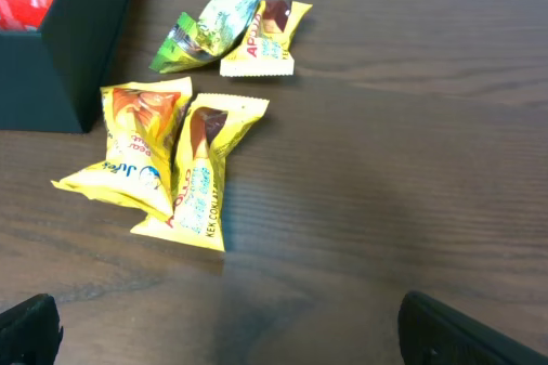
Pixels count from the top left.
**What planar move lines the claw up with the green packet, no forward motion?**
Left 1.9 centimetres, then up 6.5 centimetres

**Is the green packet still farther away than 9 centimetres along the line the tool tip is pointing?**
Yes

